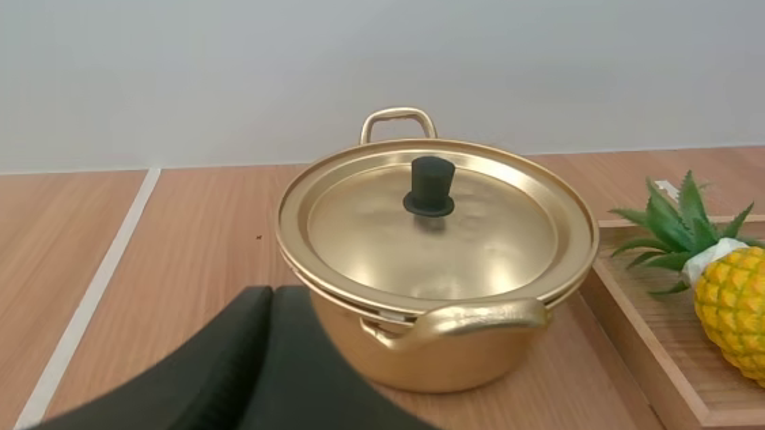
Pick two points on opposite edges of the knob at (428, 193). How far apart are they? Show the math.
True span ≈ 3.3 cm
Edges: (428, 155), (428, 218)
Span in pixels = 218 - 155 = 63 px
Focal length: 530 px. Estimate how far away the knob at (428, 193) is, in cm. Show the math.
Distance from the camera = focal length · true span / span in pixels = 530 · 3.3 / 63 = 27.8 cm
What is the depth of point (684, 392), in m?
0.242
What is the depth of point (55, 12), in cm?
41.8
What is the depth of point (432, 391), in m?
0.266
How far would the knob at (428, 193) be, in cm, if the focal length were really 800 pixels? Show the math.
Distance from the camera = focal length · true span / span in pixels = 800 · 3.3 / 63 = 41.9 cm
